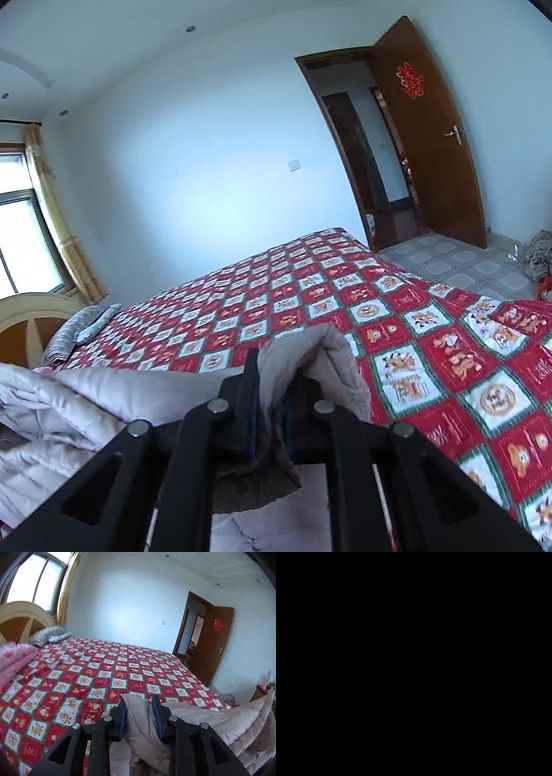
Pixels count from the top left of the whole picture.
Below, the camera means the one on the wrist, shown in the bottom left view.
Ranking the bed at (x=86, y=676) and the surface at (x=79, y=706) by distance from the camera, which comes out farther?
[A] the bed at (x=86, y=676) [B] the surface at (x=79, y=706)
A
Which is the more distant of the surface at (x=227, y=634) and the surface at (x=185, y=619)?
[A] the surface at (x=185, y=619) [B] the surface at (x=227, y=634)
A
From where this photo was taken, how far away is the surface at (x=142, y=644)?
[A] 14 feet [B] 8 feet [C] 4 feet
B
How far are the surface at (x=217, y=641) and the bed at (x=86, y=676) from each other?
[A] 8 feet [B] 13 feet
A
Can you tell if the surface at (x=195, y=650) is more than 6 feet away from the camera?
[A] Yes [B] No
A
